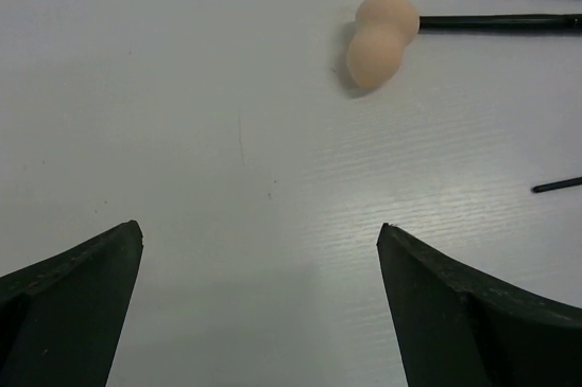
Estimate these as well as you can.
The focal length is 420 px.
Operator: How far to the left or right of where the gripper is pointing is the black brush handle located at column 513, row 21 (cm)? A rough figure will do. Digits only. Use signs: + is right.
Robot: 17
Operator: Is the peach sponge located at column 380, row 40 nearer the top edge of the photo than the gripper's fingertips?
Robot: yes
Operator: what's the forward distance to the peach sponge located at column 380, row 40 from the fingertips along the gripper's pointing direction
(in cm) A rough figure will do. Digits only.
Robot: 14
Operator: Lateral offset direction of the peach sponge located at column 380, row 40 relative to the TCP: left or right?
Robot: right
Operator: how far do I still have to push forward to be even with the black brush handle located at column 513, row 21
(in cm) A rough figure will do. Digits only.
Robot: 18
